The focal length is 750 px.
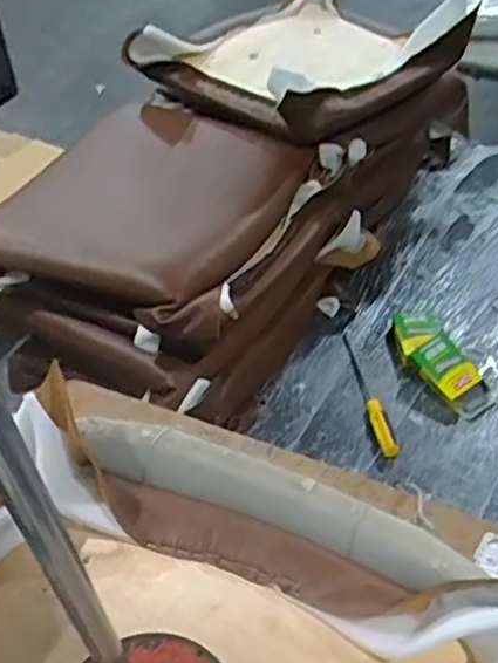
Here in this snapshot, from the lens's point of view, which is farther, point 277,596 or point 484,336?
point 484,336

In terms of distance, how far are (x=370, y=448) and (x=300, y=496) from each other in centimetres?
50.6

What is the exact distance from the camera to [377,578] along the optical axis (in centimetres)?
65.3

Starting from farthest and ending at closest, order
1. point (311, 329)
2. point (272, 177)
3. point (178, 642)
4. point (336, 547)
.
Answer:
point (311, 329), point (272, 177), point (336, 547), point (178, 642)

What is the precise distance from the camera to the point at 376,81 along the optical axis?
133.8cm

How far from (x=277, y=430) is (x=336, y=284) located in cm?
33.5

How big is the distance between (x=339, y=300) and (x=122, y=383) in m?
0.444

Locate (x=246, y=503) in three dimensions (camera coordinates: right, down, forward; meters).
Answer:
(-0.002, 0.168, 0.715)

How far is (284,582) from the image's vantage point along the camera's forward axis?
0.644 metres

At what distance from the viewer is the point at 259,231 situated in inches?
48.28

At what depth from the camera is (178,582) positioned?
658 mm

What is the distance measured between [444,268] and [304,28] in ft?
1.790

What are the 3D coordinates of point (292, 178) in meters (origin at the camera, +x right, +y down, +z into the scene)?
(0.075, -0.250, 1.279)

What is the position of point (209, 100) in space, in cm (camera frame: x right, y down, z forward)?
(-6.7, -40.9, 141.2)

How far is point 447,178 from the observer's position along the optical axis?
5.619ft

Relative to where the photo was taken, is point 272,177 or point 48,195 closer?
point 272,177

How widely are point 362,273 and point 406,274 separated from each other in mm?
99

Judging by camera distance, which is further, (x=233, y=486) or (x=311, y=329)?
(x=311, y=329)

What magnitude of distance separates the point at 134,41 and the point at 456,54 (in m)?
0.621

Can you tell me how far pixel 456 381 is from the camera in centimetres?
123.7

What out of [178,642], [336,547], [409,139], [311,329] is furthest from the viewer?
[409,139]

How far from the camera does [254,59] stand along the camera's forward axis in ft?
4.782

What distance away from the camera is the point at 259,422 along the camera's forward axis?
127.3 centimetres
